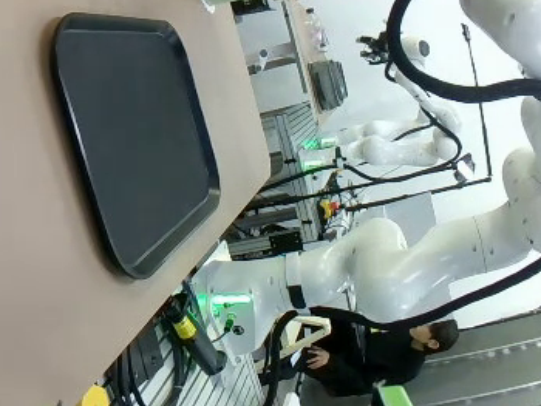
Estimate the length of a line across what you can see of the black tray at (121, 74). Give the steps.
True size ≈ 26.7 cm
Edge pixels: (105, 16), (171, 252)
Size in pixels = √((171 - 105)² + (252 - 16)²) = 245 px
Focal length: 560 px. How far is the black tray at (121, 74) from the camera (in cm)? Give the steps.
Depth = focal length · true size / size in pixels = 560 · 26.7 / 245 = 61.0 cm
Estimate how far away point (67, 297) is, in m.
0.424
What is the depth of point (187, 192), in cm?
72.8
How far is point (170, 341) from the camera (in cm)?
89.0
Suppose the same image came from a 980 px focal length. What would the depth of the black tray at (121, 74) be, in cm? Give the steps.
Depth = focal length · true size / size in pixels = 980 · 26.7 / 245 = 106.8 cm
